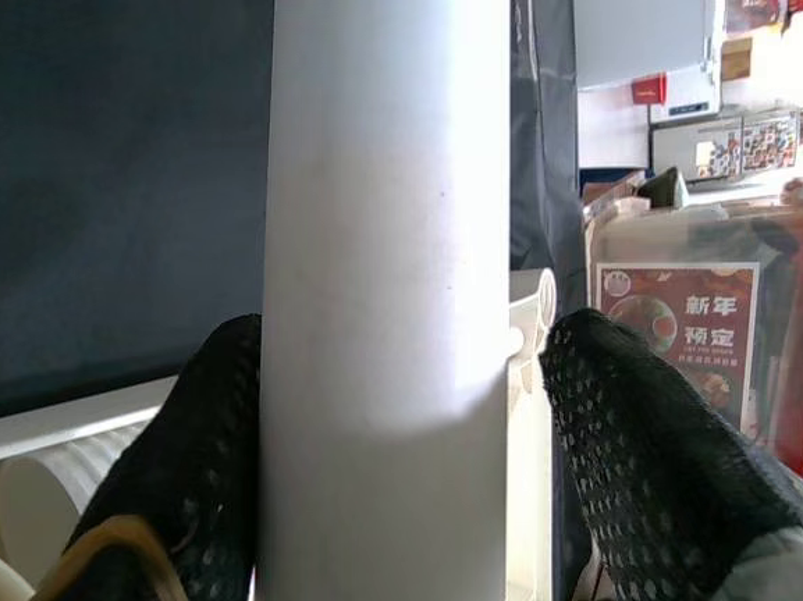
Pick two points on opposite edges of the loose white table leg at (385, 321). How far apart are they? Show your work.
Actual size ≈ 3.4 cm
Opposite edges: (264, 319), (507, 325)
Size in the image = √((507 - 264)² + (325 - 319)²) = 243 px
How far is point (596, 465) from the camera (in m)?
0.08
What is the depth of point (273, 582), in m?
0.07
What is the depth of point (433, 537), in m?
0.07
